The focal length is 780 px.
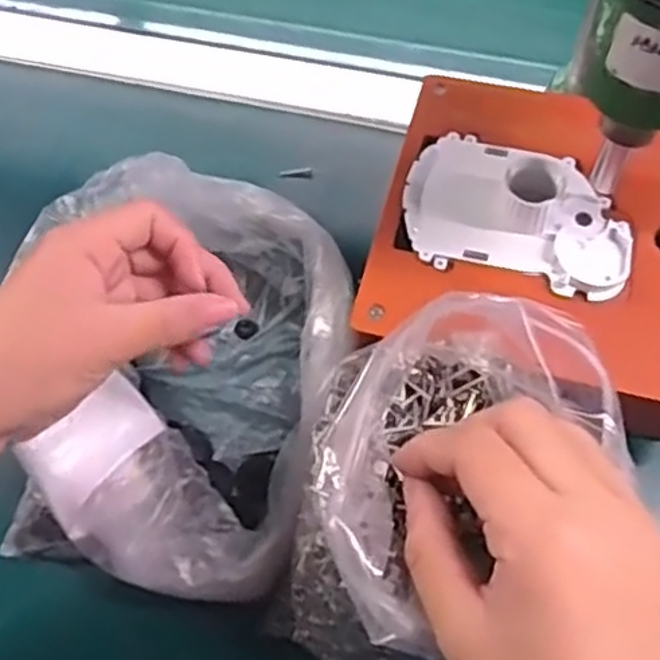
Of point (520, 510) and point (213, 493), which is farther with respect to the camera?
point (213, 493)

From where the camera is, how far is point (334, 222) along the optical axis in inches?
17.03

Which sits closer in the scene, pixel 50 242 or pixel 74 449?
pixel 50 242

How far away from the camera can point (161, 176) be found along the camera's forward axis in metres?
0.391

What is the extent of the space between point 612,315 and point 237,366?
189 millimetres

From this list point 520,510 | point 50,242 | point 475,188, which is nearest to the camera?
point 520,510

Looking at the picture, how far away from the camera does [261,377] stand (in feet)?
1.347

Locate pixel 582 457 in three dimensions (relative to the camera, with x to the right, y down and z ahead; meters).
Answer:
(0.078, 0.037, 0.247)

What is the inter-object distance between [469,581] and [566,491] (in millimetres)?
40

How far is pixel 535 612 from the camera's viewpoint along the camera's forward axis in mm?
220

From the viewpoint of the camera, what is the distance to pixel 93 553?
1.202ft

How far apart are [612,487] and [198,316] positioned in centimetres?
16.3

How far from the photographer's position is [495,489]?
9.36 inches

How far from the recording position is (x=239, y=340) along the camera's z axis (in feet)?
1.381

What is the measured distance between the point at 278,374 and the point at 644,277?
184 millimetres

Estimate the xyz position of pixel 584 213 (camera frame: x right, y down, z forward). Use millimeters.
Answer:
(117, -55, 353)

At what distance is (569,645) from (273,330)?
0.238 meters

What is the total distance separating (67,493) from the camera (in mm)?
359

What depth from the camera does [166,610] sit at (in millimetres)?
379

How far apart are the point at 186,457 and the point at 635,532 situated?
0.209 meters

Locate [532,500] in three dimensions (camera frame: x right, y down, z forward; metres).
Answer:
(0.058, 0.047, 0.232)

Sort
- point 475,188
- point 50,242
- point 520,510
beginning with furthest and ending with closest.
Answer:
point 475,188
point 50,242
point 520,510
